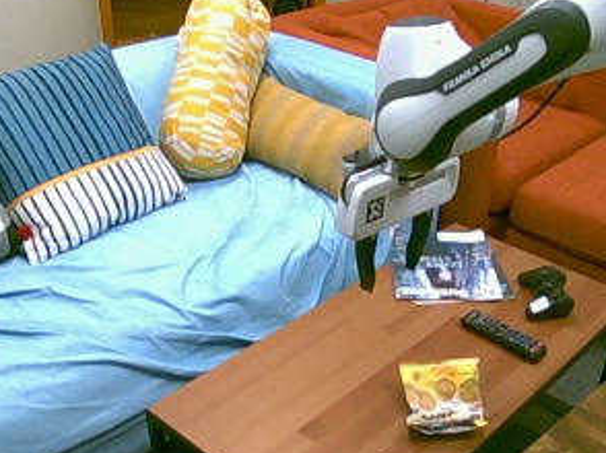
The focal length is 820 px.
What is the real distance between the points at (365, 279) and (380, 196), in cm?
13.1
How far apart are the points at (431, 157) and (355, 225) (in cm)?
17.6
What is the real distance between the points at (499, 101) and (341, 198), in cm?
27.2
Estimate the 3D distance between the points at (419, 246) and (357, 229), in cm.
15.4
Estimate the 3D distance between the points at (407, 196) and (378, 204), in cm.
5.4
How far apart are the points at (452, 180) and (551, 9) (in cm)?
38.7
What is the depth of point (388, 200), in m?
1.028
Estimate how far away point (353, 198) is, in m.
0.991
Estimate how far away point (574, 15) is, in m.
0.719
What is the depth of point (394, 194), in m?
1.034
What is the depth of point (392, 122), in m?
0.854
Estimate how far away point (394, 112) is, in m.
0.850
